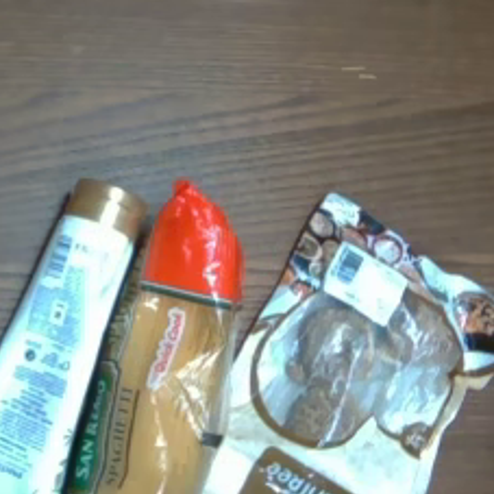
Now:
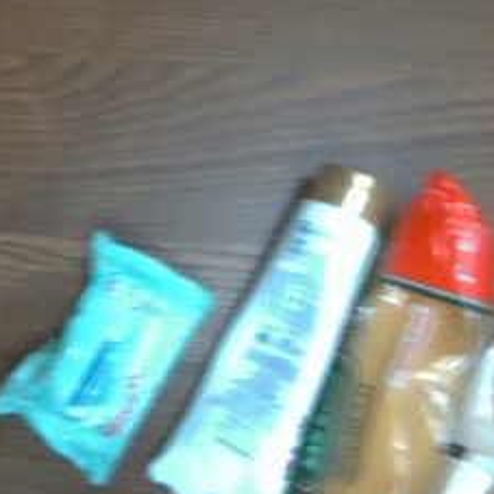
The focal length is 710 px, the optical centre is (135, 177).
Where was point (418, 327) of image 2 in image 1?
[176, 329]
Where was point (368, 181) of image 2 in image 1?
[120, 194]
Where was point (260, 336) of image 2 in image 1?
[27, 354]
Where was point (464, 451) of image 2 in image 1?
[222, 439]
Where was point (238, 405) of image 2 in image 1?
[9, 426]
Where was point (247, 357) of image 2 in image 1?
[15, 377]
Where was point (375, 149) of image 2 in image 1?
[132, 161]
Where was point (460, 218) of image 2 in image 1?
[206, 223]
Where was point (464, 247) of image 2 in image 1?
[211, 249]
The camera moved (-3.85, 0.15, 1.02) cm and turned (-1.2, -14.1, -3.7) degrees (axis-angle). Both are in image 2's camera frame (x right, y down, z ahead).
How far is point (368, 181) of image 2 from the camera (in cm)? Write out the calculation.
Match in image 1: (120, 194)
Lens distortion: small
Corrected for the turn = (120, 194) rotated by (1.2, 14.1, 3.7) degrees = (297, 184)
Parallax in x = 297 − 368 = -71 px
Pixels from centre = 297 − 135 = 162 px
Depth = (focal length × move right − pixels from centre × move ahead) / parallax = (710 × (-3.85) − 162 × 1.02) / (-71) = (-2733.5 − 165.24) / (-71) = -2898.74 / (-71) = 40.8 cm
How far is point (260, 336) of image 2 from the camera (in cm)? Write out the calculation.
Match in image 1: (27, 354)
Lens distortion: small
Corrected for the turn = (27, 354) rotated by (1.2, 14.1, 3.7) degrees = (192, 335)
Parallax in x = 192 − 260 = -68 px
Pixels from centre = 192 − 135 = 57 px
Depth = (focal length × move right − pixels from centre × move ahead) / parallax = (710 × (-3.85) − 57 × 1.02) / (-68) = (-2733.5 − 58.14) / (-68) = -2791.64 / (-68) = 41.1 cm
